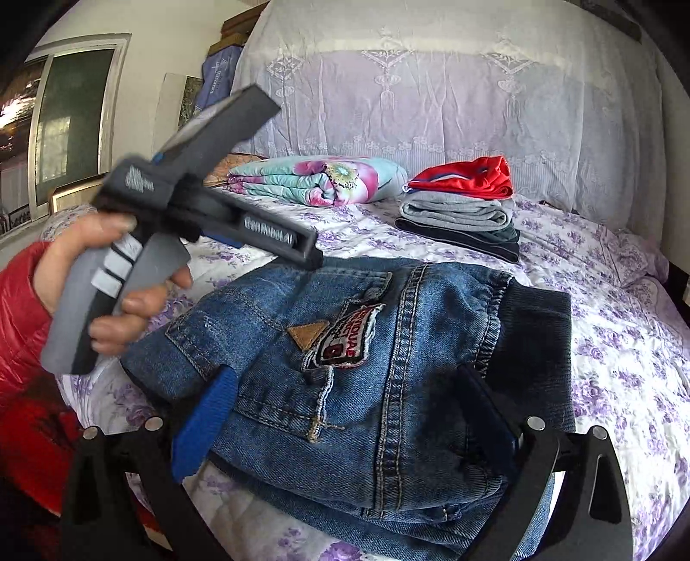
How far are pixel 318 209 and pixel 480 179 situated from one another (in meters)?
0.347

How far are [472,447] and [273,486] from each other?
8.5 centimetres

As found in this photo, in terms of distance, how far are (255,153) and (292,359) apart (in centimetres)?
124.0

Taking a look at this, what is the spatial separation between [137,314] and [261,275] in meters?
0.089

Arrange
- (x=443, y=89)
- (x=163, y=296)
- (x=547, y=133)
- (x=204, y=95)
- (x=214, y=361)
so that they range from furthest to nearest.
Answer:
(x=204, y=95)
(x=443, y=89)
(x=547, y=133)
(x=163, y=296)
(x=214, y=361)

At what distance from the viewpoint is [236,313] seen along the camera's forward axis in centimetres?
14.0

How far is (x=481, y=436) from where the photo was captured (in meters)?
0.077

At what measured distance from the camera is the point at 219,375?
0.094 m

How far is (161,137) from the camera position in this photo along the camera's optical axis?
1212 millimetres

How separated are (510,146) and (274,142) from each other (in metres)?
0.955

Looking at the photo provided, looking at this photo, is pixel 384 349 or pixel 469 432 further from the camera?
pixel 384 349

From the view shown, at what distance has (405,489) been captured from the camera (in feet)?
0.251

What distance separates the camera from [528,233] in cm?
58.7

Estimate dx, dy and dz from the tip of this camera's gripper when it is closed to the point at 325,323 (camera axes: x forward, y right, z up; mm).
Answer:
(11, -12, 21)

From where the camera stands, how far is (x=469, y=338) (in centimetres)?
11.5

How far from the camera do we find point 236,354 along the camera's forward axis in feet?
0.412

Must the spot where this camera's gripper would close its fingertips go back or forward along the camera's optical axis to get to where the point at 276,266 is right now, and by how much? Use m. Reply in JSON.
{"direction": "forward", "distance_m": 0.054}

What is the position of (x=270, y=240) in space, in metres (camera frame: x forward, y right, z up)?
(0.134, -0.040, 0.029)

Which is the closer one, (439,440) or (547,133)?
(439,440)

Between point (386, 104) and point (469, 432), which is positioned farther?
point (386, 104)

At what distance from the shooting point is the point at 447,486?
7.3 cm

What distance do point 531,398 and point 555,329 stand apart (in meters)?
0.039

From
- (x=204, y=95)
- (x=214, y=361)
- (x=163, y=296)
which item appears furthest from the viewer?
(x=204, y=95)

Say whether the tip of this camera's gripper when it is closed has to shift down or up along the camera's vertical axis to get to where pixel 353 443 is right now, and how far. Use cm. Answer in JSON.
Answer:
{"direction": "down", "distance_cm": 2.2}

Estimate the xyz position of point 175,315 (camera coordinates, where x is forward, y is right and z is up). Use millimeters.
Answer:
(198, -150, -19)

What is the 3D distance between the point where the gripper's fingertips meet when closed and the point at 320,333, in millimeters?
22

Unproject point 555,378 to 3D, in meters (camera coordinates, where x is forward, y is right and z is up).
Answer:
(0.091, 0.097, -0.039)
